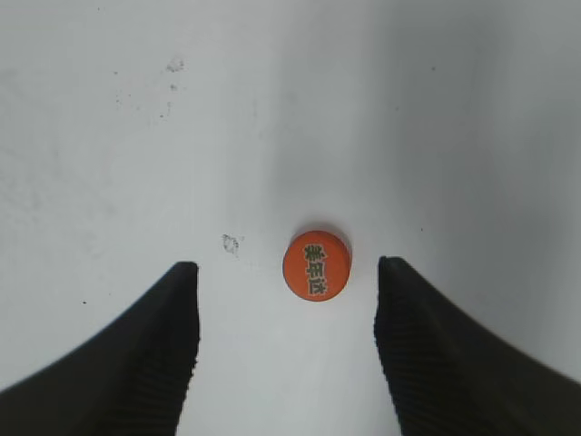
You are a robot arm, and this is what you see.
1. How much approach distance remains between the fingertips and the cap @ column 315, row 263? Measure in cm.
5.6 cm forward.
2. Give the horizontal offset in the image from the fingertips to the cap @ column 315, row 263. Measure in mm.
Around 12 mm right.
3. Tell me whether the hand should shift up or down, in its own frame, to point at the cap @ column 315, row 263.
Shift down.
